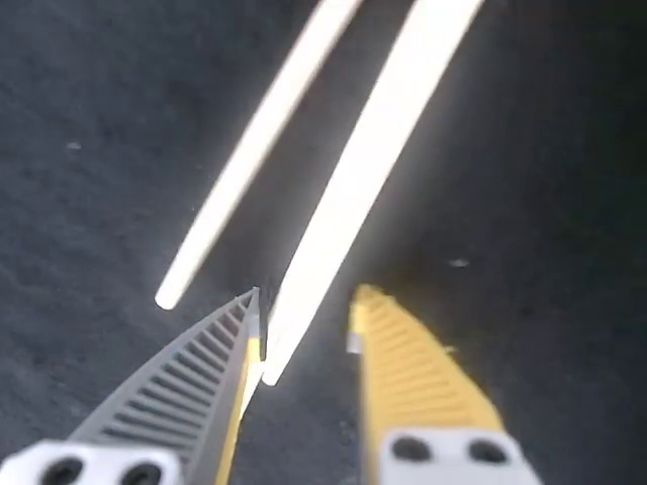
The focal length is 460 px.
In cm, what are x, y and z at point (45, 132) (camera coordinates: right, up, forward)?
(-6.6, 2.6, 11.5)

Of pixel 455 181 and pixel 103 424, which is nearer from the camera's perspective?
pixel 103 424

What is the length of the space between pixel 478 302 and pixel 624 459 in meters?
0.071

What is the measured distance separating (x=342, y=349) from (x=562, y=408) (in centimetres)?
6.5

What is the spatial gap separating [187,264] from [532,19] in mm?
100

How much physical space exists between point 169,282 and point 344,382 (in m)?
0.057

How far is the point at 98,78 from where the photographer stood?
10.9 cm

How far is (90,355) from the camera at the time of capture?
13.8 centimetres

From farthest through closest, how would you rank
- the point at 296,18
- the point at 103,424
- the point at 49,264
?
the point at 49,264
the point at 296,18
the point at 103,424

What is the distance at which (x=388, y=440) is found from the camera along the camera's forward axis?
3.03 inches

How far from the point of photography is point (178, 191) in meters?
0.117

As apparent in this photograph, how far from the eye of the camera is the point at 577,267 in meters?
0.116

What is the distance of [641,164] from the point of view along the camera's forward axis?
0.346 ft

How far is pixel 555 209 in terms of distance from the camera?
11.1cm

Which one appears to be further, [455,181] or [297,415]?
[297,415]

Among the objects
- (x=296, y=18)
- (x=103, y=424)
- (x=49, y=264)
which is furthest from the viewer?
(x=49, y=264)

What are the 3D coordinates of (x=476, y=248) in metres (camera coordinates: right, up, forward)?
(0.041, -0.003, 0.116)

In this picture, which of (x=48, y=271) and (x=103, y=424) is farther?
(x=48, y=271)

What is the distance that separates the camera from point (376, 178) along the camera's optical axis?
4.38 inches

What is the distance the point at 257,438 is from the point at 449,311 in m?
0.072

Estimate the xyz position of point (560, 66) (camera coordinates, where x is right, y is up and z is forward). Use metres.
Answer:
(0.054, 0.037, 0.100)

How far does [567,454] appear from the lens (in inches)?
5.37

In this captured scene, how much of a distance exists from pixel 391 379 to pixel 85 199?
0.088 m
